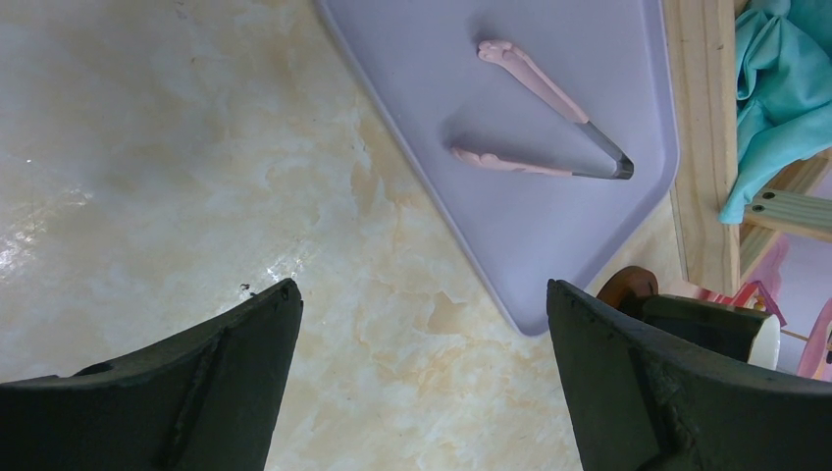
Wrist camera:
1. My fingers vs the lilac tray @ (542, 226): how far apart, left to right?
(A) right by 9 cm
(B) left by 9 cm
A
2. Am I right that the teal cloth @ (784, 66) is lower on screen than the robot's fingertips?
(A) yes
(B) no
B
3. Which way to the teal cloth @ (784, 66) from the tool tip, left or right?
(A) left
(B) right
B
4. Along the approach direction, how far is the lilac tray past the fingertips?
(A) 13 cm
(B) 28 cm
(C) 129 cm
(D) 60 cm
A
